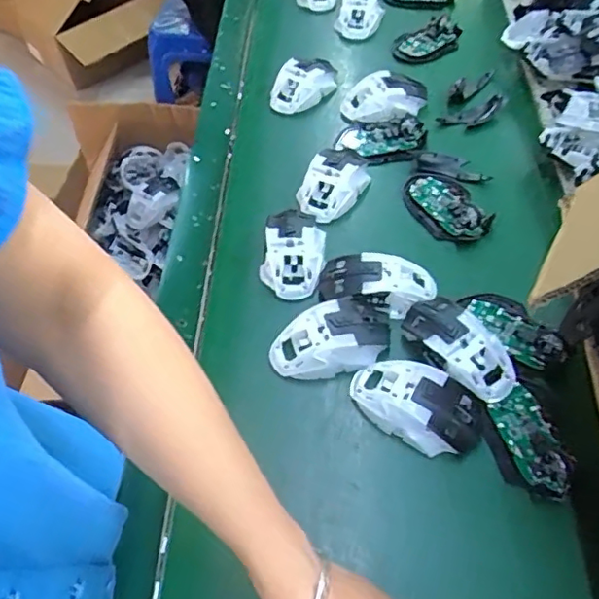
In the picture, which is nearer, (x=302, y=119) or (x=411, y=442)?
(x=411, y=442)

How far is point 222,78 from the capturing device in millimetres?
838

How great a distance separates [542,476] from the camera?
0.48 meters

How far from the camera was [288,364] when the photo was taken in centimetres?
55.1

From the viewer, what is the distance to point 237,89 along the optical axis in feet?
2.71

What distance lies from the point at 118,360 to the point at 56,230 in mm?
75

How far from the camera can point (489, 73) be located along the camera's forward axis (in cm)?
79.8

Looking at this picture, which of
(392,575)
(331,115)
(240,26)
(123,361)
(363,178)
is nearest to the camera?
(123,361)

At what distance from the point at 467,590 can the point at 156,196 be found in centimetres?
82.8

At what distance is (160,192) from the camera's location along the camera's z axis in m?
1.05

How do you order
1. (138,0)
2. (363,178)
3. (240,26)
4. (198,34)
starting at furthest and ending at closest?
(138,0) → (198,34) → (240,26) → (363,178)

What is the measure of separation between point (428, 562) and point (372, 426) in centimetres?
11.8

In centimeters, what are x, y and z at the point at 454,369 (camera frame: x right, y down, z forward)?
(13.7, 6.2, 51.8)

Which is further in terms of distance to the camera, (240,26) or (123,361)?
(240,26)

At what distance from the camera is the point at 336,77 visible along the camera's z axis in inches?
32.41

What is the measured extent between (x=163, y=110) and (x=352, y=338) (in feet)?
2.48

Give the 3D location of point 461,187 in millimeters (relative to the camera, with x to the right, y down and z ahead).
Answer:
(189, -131, 683)

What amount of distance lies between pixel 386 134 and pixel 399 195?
4.00 inches

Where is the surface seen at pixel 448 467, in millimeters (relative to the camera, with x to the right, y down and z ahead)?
(126, 142, 494)

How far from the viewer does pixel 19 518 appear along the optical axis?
231 millimetres

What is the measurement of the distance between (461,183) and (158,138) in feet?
2.20

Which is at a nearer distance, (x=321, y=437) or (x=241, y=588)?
(x=241, y=588)

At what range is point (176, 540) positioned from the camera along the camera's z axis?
0.48m
